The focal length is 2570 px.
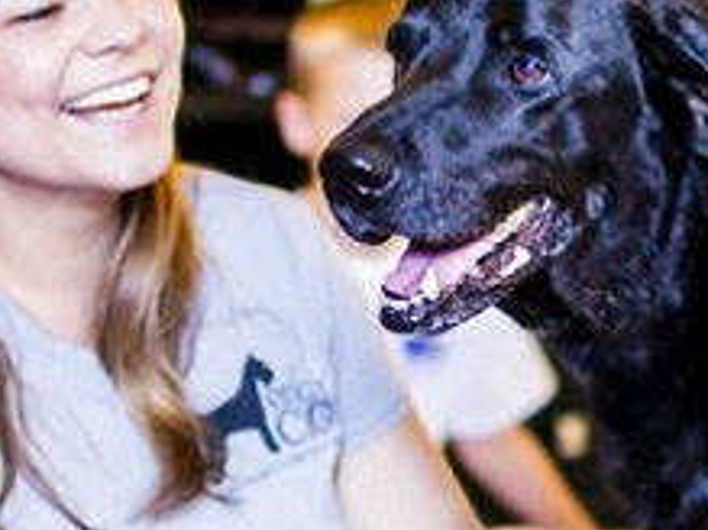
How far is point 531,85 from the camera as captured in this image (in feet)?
4.88

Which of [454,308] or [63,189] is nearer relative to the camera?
[454,308]

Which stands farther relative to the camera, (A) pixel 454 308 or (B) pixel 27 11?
(B) pixel 27 11

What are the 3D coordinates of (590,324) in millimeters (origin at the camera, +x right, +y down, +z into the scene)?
(148, 37, 1608)

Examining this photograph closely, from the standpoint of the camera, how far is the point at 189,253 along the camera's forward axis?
1.89 m

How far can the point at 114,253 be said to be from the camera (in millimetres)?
1859

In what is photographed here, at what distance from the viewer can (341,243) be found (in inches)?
134

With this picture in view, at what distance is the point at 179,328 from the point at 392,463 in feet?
0.69

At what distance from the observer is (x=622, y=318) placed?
5.27 feet

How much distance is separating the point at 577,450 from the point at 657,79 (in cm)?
264

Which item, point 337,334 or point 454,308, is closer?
point 454,308

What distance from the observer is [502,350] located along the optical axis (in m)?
3.26

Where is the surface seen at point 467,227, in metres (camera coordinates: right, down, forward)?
(0.06, -0.02, 1.48)

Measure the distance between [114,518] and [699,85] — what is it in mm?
534

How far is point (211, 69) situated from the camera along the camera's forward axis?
394 centimetres

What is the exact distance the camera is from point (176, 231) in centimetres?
189

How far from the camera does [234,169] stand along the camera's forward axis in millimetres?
3892

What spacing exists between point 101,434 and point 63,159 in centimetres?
19

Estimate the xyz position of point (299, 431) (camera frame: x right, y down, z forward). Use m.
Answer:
(-0.04, 0.12, 1.90)

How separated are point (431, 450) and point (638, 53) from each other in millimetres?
578

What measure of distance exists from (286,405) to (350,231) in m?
0.44
